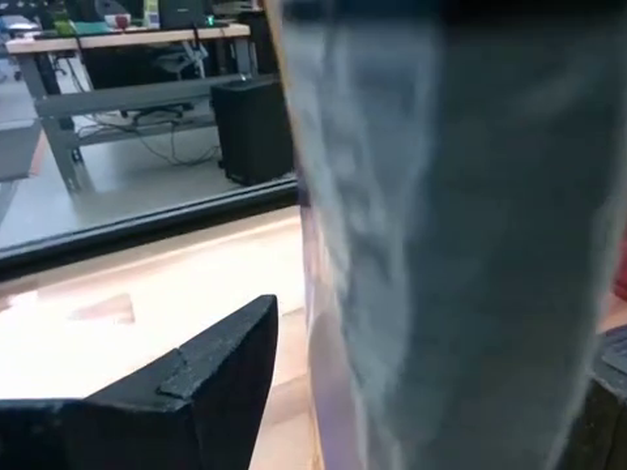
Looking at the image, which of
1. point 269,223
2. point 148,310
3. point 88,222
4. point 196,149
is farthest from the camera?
point 196,149

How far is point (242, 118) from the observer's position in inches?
95.31

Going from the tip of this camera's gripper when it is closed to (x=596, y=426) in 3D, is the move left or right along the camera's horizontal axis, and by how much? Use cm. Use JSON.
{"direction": "right", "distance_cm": 2.5}

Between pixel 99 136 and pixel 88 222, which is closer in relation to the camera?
pixel 88 222

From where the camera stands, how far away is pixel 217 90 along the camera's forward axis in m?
2.453

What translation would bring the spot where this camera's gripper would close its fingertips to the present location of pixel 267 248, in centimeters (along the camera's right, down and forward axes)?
(-5.2, -0.9, 22.3)

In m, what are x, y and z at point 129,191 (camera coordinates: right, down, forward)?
(-1.115, -0.266, 2.645)

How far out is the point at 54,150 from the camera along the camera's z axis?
2.591 meters

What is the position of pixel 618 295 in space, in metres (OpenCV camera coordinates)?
(0.193, 0.038, 0.254)

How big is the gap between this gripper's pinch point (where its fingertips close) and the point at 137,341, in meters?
0.190

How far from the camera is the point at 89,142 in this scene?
8.987ft

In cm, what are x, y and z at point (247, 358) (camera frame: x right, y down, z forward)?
(-1.2, 2.3, 8.0)

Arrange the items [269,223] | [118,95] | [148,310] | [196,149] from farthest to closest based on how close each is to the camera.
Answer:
[196,149], [118,95], [269,223], [148,310]

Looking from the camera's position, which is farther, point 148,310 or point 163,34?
point 163,34

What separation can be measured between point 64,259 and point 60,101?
2.604 meters

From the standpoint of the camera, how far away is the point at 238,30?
2668mm

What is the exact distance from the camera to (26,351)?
249 millimetres

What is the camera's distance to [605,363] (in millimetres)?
65

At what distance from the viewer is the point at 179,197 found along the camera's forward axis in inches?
99.86

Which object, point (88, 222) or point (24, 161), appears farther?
point (24, 161)

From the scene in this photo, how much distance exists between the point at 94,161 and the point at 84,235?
10.459ft

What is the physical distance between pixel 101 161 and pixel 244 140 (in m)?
1.318

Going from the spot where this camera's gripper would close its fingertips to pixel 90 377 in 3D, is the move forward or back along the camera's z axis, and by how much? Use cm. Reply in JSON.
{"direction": "forward", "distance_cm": 12.0}

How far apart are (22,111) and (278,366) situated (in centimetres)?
493.3

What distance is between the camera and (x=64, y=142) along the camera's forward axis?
259.9cm

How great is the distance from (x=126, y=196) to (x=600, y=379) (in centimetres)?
279.1

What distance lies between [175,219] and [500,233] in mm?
337
